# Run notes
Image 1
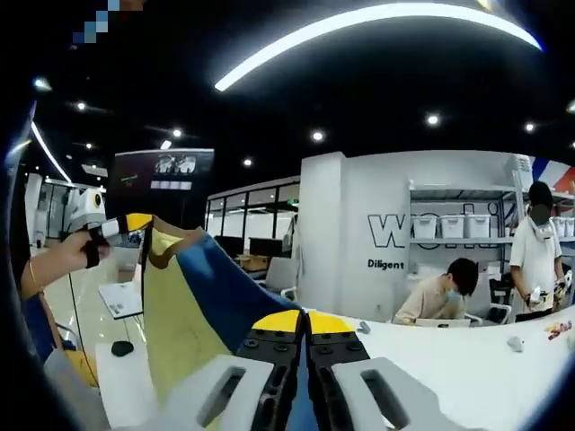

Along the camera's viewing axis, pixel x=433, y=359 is 31.7cm out.
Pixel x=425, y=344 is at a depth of 37.1cm.
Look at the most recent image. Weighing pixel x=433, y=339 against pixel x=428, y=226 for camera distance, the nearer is pixel x=433, y=339.
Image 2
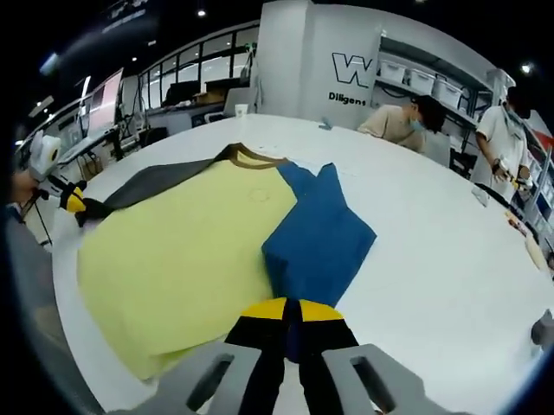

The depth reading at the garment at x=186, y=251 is 15.9cm.
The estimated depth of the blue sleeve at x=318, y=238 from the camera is 17.1cm.
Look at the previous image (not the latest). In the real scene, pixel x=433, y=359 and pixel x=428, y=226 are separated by 85.7cm, point to point.
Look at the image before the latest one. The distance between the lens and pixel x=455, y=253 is 97.2cm.
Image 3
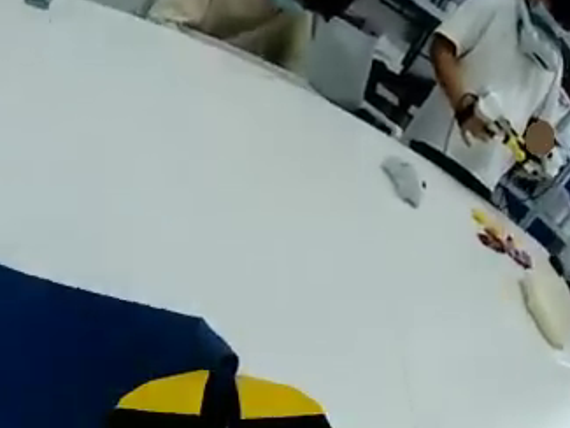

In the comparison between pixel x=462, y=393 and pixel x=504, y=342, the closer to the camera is pixel x=462, y=393.
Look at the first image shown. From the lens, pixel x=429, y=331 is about 42.1cm away.
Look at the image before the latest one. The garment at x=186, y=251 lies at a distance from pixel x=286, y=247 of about 9.8cm.
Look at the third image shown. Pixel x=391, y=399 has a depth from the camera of 31.9cm.
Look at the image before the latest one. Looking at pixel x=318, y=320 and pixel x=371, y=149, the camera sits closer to pixel x=318, y=320.
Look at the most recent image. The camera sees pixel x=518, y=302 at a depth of 60.4cm.
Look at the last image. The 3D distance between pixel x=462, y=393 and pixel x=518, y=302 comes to 35.3cm.
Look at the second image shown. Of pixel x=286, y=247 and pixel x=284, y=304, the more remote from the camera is pixel x=286, y=247.
